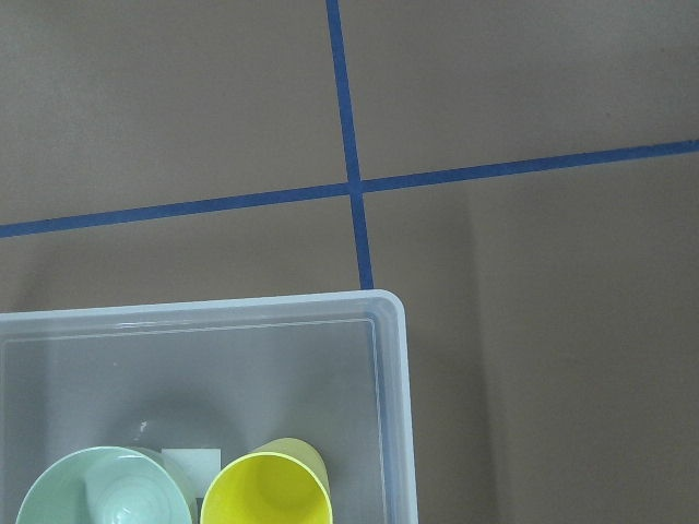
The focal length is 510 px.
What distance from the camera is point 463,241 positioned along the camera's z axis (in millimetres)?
391

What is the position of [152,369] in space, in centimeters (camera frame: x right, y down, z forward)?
(-15.0, 7.9, 38.6)

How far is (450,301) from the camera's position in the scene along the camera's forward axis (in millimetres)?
386

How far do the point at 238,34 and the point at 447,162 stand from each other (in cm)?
19.8

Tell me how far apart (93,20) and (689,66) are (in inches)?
19.01

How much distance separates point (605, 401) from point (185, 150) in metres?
0.374

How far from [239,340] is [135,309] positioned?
10.9cm

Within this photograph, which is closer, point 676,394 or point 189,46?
point 676,394

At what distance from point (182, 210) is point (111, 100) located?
0.357 ft

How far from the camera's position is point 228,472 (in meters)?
0.304

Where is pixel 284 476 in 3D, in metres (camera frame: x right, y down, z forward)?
(-0.047, 0.153, 0.367)

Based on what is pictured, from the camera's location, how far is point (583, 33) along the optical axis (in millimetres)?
404

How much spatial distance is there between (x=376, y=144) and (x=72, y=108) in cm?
24.7

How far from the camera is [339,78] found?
1.334 ft

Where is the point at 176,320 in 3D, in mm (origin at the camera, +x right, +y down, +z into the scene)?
(-132, 42, 387)

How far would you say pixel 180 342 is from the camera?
0.388m

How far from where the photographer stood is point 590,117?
397mm

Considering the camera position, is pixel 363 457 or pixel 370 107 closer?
pixel 363 457

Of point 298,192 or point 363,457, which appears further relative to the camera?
point 298,192

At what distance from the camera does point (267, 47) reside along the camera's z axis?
0.411 meters

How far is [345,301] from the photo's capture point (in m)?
0.298
